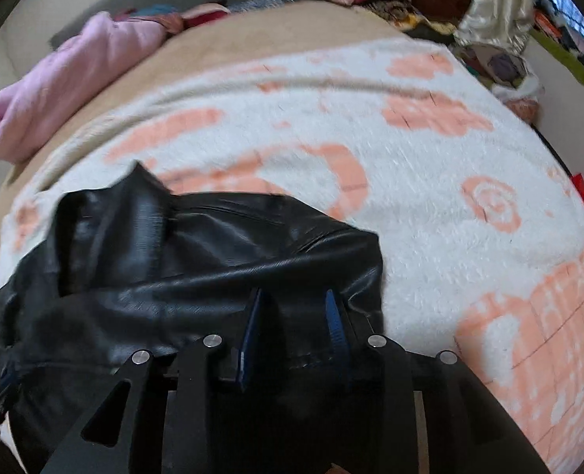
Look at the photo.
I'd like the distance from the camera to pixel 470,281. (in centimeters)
About 12.2 centimeters from the camera.
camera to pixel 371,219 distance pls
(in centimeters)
Maybe 15.5 centimeters.
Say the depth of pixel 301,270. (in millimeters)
Around 111 millimeters.
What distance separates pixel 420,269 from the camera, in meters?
0.133 meters or so.
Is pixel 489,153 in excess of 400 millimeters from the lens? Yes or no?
No.
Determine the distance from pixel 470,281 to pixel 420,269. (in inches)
Straight line: 1.5 inches.
